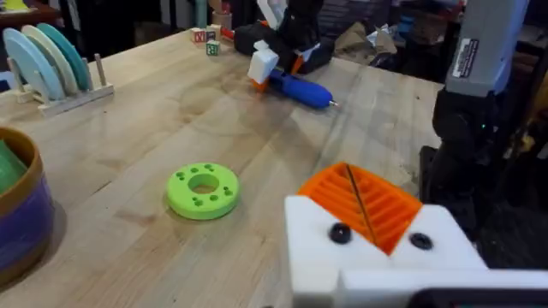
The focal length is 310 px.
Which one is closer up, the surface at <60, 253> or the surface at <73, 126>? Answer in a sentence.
Depth-wise, of the surface at <60, 253> and the surface at <73, 126>, the nearer is the surface at <60, 253>.
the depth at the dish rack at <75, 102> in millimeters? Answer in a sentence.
In camera coordinates, the dish rack at <75, 102> has a depth of 526 mm.
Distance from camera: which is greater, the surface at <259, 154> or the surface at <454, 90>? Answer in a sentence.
Between the surface at <259, 154> and the surface at <454, 90>, the greater distance from the camera belongs to the surface at <259, 154>.
